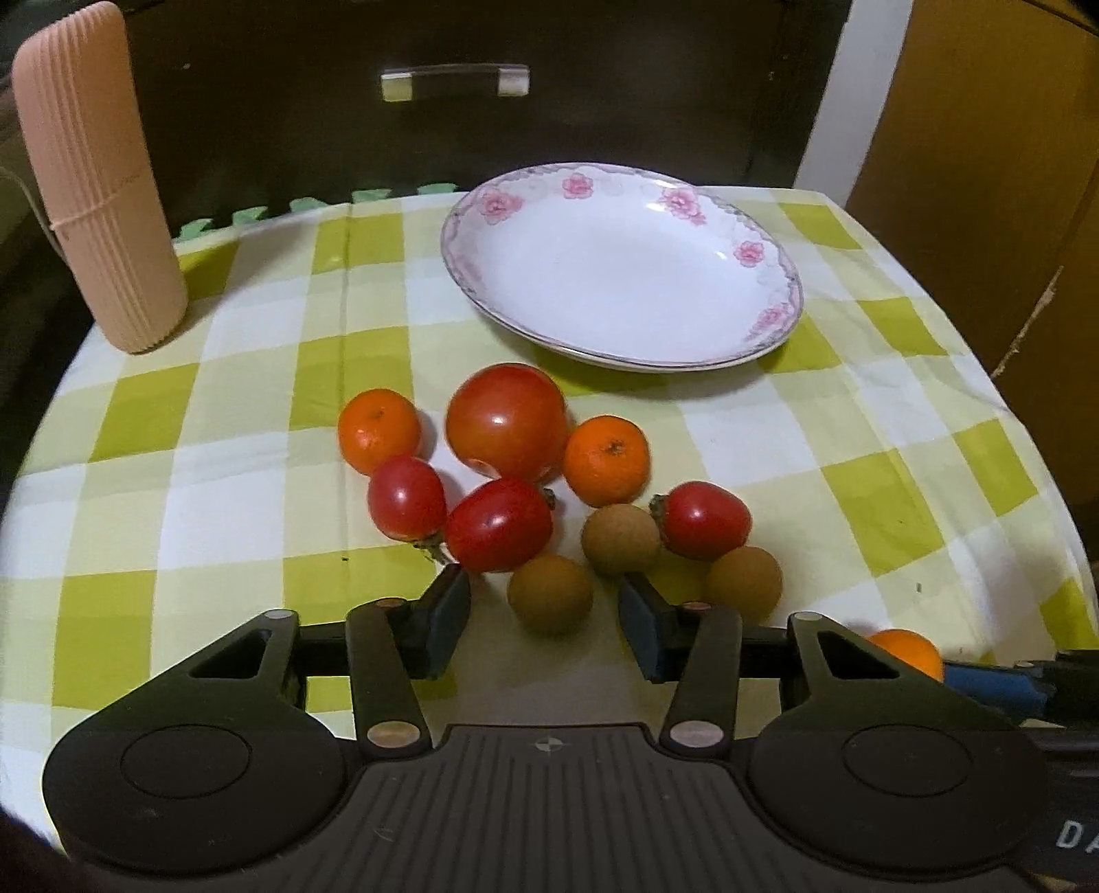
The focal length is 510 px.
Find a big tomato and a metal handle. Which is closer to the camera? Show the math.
Big tomato: at (507, 421), depth ≈ 16.5 cm
Metal handle: at (455, 80), depth ≈ 24.3 cm
Comparison: 16.5 < 24.3
Closer to the camera: big tomato
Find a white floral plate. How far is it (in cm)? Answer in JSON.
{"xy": [756, 275], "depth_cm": 25.2}
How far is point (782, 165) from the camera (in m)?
0.33
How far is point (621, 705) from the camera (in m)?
0.15
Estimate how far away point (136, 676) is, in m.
0.13
